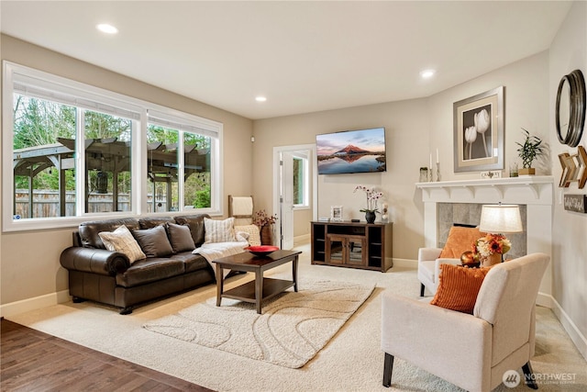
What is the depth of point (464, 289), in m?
1.847
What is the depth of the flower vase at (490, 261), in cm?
258.0
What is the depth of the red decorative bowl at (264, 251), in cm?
379.3
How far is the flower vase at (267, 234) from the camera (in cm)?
668.6
